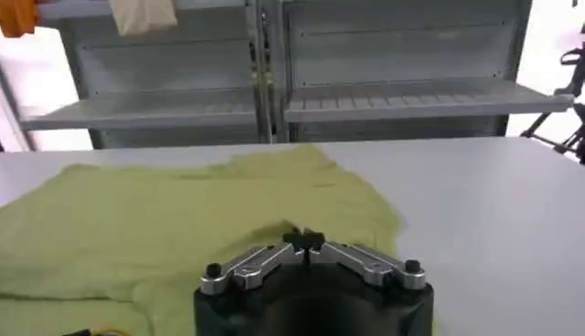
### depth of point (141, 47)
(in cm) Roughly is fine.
131 cm

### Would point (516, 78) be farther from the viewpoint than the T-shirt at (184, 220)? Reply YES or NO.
YES

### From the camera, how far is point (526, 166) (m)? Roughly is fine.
0.45 m

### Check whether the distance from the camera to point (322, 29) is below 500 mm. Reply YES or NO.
NO

